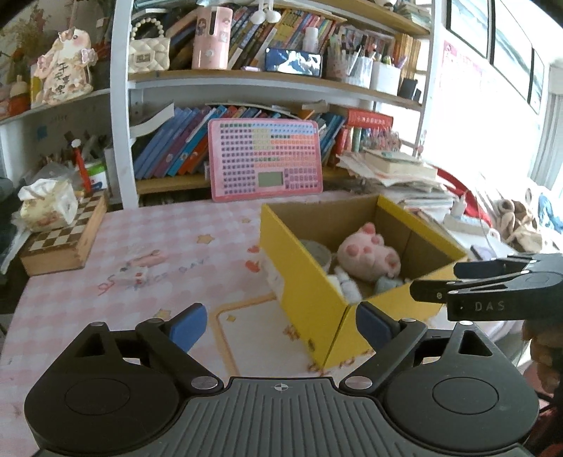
the point at (445, 72) distance from lens = 101 cm
d(the point at (207, 229), the point at (198, 65)) = 39 cm
point-to-point distance the point at (493, 325)–the point at (445, 72) = 137 cm
3D distance between the point at (482, 367) and the point at (467, 116) = 183 cm
camera range gap the point at (157, 146) over the point at (198, 65) = 13 cm
